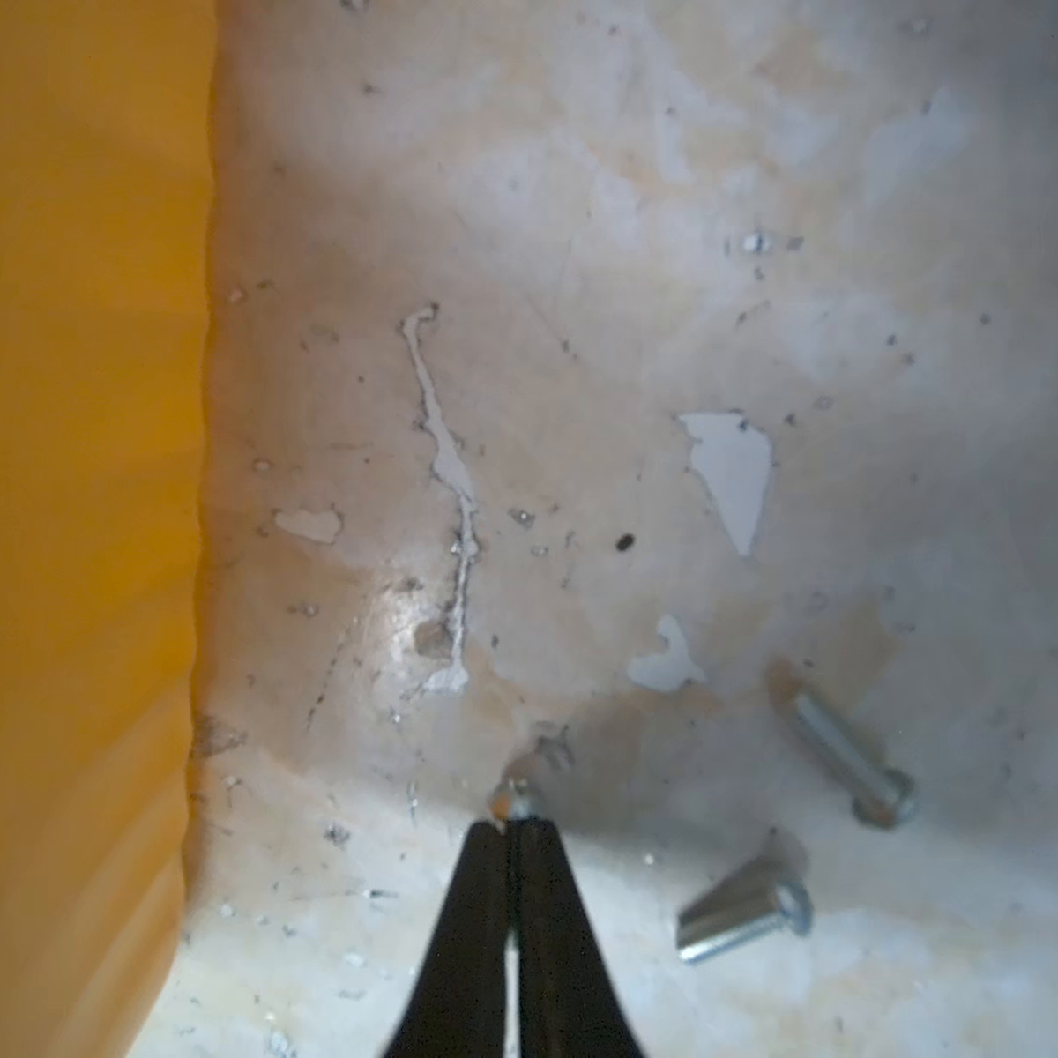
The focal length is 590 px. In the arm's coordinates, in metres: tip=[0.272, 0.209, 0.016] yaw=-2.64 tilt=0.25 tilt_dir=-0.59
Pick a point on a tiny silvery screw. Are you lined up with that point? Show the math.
Tiny silvery screw: at (516, 797)
Where the gripper would land: (509, 866)
Gap right in the picture ≈ 0.000 m
Gap up in the picture ≈ 0.007 m
Picture right, in the arm's axes = (cos(yaw), sin(yaw)) = (cos(-2.64), sin(-2.64)) = (-0.877, -0.481)
Picture up, in the arm's axes = (-sin(yaw), cos(yaw)) = (0.481, -0.877)
Move = gap right × picture right + gap up × picture up = 0.000 × (-0.877, -0.481) + 0.007 × (0.481, -0.877) = (0.003, -0.006) m
Goal = tip + move = (0.272, 0.209) + (0.003, -0.006) = (0.275, 0.203) m
Length of the move = √(0.003² + (-0.006)²) = 0.007 m
Lined up (within 0.02 m)? 0.007 < 0.02, so yes
